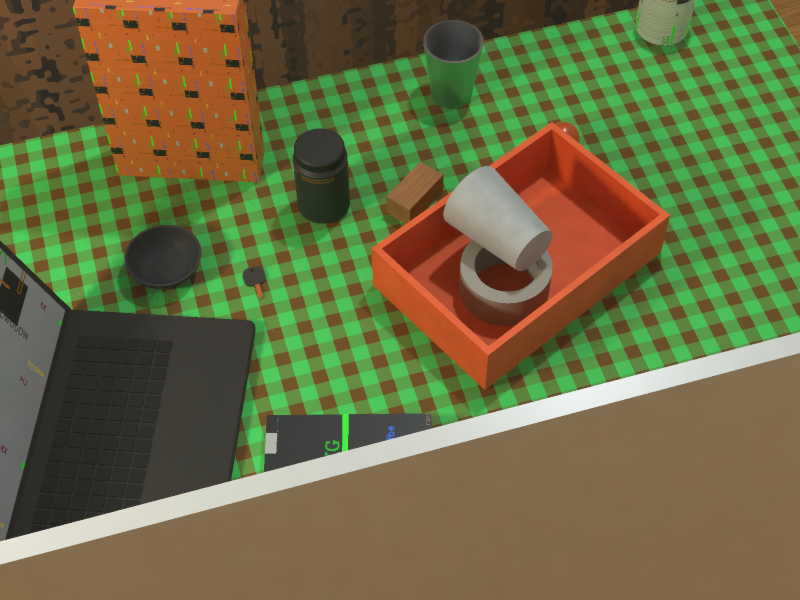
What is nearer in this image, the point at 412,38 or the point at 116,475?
the point at 116,475

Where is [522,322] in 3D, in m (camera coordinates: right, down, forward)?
(0.139, 0.026, 1.560)

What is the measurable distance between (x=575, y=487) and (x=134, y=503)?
1.647 ft

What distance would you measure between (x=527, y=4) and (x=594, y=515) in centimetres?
114.1

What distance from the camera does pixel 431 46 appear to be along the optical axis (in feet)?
5.950

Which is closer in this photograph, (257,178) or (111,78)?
(111,78)

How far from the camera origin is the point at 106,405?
1573 millimetres

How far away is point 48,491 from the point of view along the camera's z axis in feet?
4.955

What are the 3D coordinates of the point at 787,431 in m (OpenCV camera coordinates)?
(0.376, 0.128, 1.333)

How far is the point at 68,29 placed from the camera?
2.028m

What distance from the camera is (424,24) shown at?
2231 mm

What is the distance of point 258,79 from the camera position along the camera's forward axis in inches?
87.52

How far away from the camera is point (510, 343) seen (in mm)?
1558

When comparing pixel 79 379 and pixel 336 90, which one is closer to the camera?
pixel 79 379

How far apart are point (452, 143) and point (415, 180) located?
4.32 inches

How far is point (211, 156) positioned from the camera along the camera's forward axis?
173.9 cm

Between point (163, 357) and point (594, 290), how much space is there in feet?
1.688
